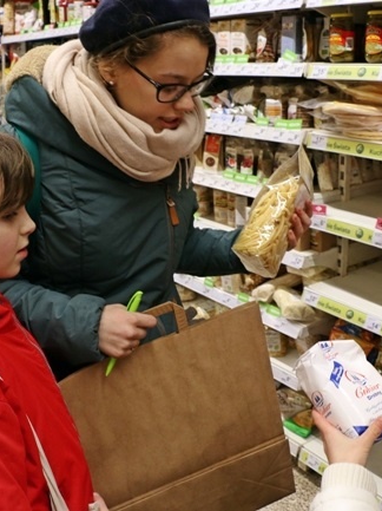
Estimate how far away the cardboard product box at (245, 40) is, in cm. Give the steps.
Endpoints: (249, 19), (249, 61)
Actual size ≈ 17.5 cm
Size in the image = 61 - 19 = 42 px
Focal length ≈ 590 px
Depth = focal length * actual size / size in the image = 590 * 17.5 / 42 = 245.8 cm
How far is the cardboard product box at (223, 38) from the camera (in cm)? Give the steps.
Endpoints: (222, 20), (222, 55)
Actual size ≈ 15.2 cm
Size in the image = 55 - 20 = 35 px
Depth = focal length * actual size / size in the image = 590 * 15.2 / 35 = 256.2 cm
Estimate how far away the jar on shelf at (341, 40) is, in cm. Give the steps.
Endpoints: (341, 13), (341, 62)
Actual size ≈ 16.9 cm
Size in the image = 62 - 13 = 49 px
Depth = focal length * actual size / size in the image = 590 * 16.9 / 49 = 203.5 cm
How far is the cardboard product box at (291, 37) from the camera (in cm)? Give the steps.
Endpoints: (293, 14), (290, 59)
Actual size ≈ 17.2 cm
Size in the image = sqrt((293 - 290)^2 + (59 - 14)^2) = 45 px
Depth = focal length * actual size / size in the image = 590 * 17.2 / 45 = 225.5 cm
